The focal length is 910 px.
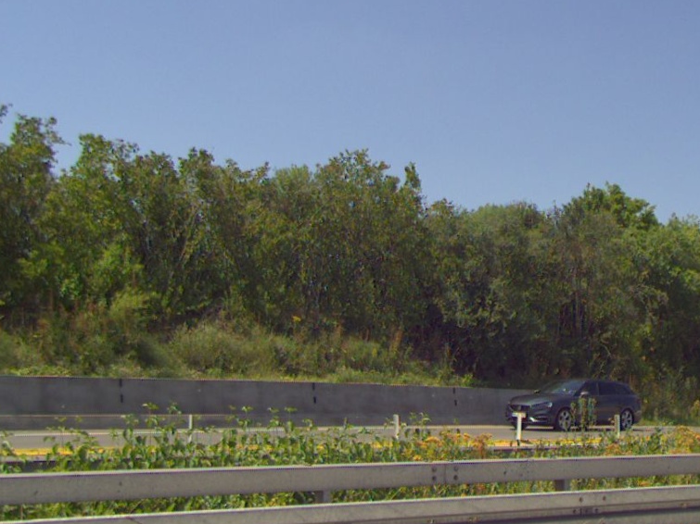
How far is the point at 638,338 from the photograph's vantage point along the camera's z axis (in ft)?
141

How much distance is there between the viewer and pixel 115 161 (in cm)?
2575

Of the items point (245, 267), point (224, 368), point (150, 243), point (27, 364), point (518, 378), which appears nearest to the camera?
point (27, 364)

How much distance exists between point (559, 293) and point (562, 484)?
91.7 ft

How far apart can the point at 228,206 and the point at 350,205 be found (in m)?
3.85

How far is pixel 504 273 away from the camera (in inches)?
1270

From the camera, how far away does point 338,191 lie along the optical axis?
2769 cm

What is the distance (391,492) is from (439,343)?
71.9ft

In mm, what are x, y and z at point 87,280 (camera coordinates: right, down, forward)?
(-6264, 469, 22536)

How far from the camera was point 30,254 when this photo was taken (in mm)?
22159

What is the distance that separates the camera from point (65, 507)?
5994 mm

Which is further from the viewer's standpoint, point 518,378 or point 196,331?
point 518,378

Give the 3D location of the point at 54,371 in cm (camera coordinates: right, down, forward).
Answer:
(-635, 230, 2010)

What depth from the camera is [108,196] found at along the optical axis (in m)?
24.8

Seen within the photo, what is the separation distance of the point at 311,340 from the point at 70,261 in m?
6.50

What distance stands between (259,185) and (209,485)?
2249 cm

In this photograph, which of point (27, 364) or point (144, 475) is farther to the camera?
point (27, 364)

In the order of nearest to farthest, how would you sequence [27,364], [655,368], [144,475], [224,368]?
[144,475]
[27,364]
[224,368]
[655,368]

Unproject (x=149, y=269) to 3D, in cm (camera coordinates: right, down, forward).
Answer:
(-515, 24, 2418)

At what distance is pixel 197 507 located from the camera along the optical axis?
6.14 metres

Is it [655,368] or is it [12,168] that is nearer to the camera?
[12,168]

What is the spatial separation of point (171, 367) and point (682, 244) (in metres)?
25.1

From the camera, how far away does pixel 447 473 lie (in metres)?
6.19
